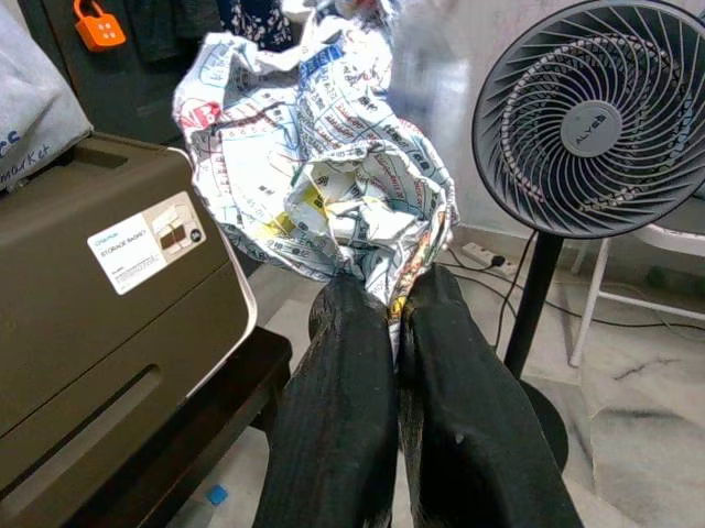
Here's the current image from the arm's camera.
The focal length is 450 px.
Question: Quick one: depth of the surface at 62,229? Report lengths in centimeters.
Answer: 31.1 centimeters

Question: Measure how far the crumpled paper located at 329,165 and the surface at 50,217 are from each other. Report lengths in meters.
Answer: 0.298 meters

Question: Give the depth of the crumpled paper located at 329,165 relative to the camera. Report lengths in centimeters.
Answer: 9.1 centimeters

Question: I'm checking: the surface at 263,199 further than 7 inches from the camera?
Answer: Nope

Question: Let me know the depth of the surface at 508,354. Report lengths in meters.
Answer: 0.813 meters

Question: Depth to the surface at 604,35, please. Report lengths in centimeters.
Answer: 46.3 centimeters

